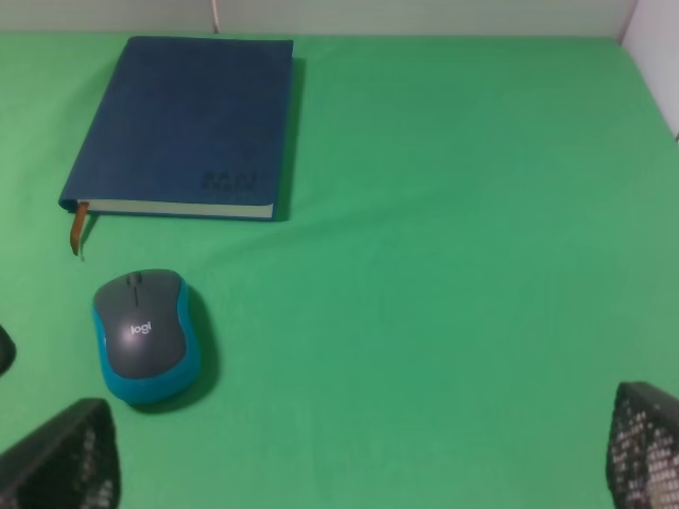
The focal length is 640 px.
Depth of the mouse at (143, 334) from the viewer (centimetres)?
37.3 centimetres

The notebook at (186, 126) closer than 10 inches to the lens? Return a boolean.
false

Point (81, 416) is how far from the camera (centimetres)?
10.9 centimetres

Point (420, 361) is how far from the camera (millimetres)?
414 millimetres

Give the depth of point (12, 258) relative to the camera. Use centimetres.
45.6 centimetres

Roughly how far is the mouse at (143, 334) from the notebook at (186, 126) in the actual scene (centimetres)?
21.8 centimetres

